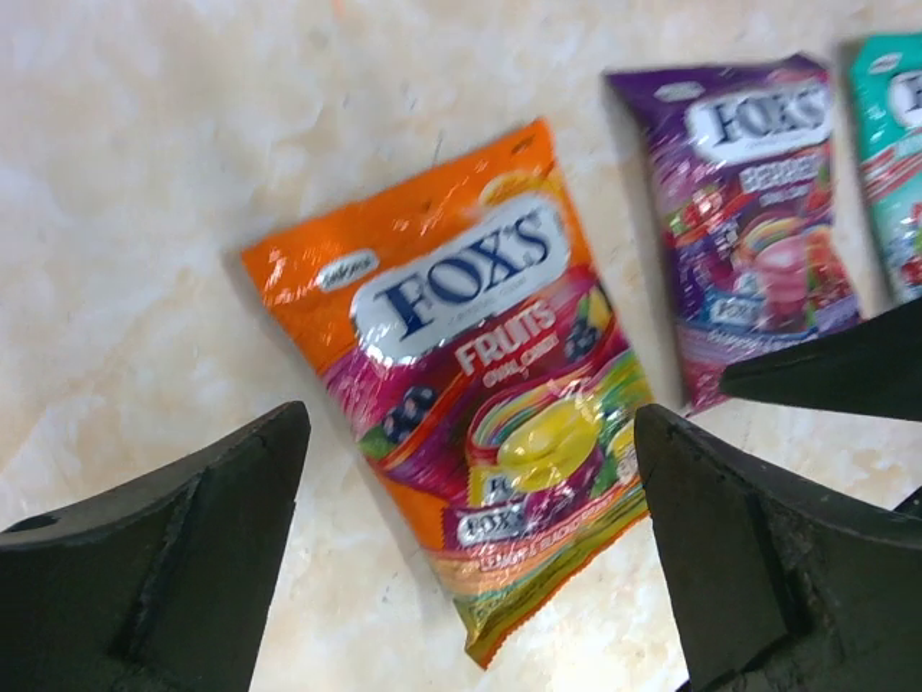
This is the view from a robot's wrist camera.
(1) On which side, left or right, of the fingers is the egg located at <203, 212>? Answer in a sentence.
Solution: I can't tell, because I don't see any egg.
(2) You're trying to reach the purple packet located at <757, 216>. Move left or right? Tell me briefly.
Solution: My answer: right.
